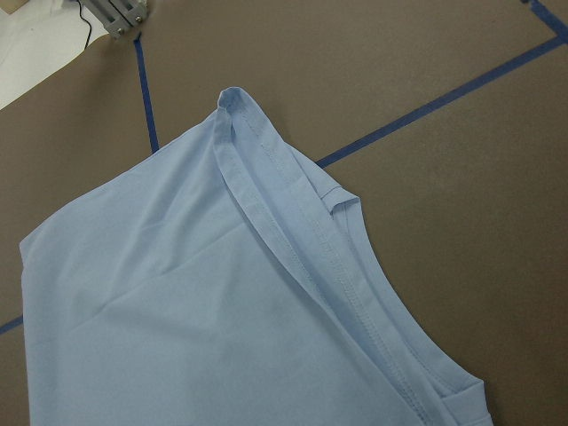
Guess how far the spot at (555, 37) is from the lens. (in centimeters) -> 33.9
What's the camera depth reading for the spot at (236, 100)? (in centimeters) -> 45.2
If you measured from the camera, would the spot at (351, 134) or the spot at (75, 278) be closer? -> spot at (351, 134)
